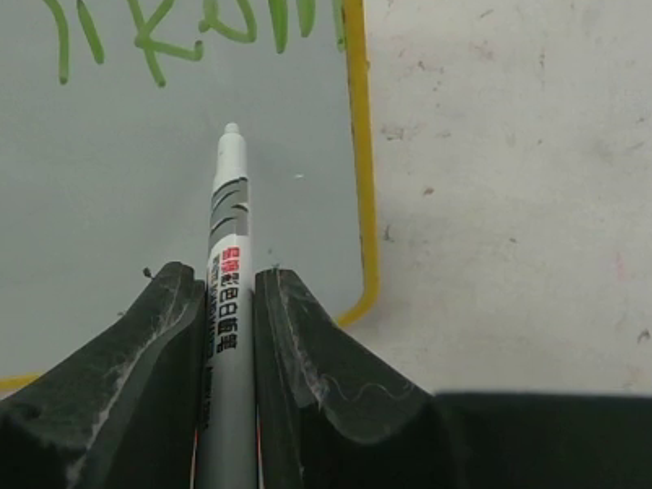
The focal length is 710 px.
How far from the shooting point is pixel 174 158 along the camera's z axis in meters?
0.22

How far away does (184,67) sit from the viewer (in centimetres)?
20.2

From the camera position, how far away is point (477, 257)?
32.1 cm

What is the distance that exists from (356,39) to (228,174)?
0.06 m

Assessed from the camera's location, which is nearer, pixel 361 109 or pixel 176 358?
pixel 176 358

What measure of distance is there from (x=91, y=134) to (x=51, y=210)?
3.3cm

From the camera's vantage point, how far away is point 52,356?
0.893 ft

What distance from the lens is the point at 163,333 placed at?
3.83 inches

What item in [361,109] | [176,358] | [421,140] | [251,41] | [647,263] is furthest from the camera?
[421,140]

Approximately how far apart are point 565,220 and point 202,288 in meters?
0.24

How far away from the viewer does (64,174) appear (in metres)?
0.22

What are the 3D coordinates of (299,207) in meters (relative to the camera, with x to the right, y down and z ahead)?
(-0.009, -0.013, 0.242)

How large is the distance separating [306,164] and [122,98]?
6.3 centimetres

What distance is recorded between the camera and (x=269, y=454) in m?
0.10

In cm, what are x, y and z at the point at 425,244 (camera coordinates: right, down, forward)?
(4.3, -0.1, 32.3)

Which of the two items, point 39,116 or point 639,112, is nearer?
point 39,116

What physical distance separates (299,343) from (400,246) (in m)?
0.23

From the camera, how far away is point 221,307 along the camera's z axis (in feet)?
0.41

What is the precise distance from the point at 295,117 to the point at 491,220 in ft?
0.46

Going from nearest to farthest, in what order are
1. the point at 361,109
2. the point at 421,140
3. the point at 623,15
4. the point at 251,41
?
the point at 251,41, the point at 361,109, the point at 421,140, the point at 623,15

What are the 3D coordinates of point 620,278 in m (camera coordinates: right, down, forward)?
(0.124, 0.014, 0.317)

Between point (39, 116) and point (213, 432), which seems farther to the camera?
point (39, 116)

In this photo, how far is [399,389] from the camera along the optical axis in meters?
0.08
